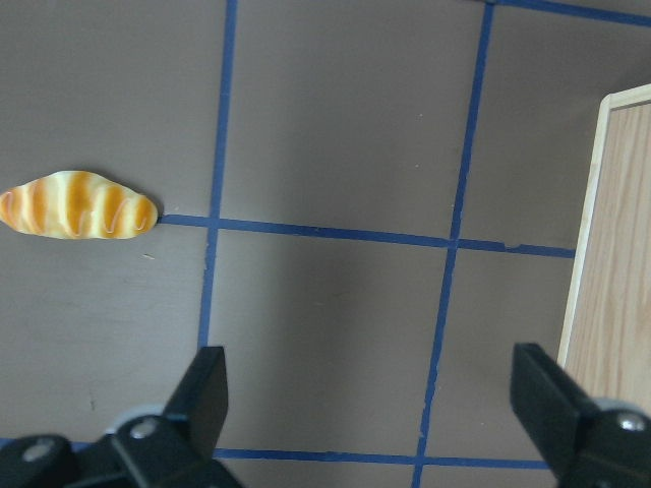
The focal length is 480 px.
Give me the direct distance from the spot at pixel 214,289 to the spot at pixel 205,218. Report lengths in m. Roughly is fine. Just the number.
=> 0.07
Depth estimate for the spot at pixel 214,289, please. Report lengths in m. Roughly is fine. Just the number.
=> 0.47
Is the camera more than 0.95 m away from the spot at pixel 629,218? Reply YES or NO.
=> NO
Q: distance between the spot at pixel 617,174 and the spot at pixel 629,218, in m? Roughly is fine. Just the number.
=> 0.05
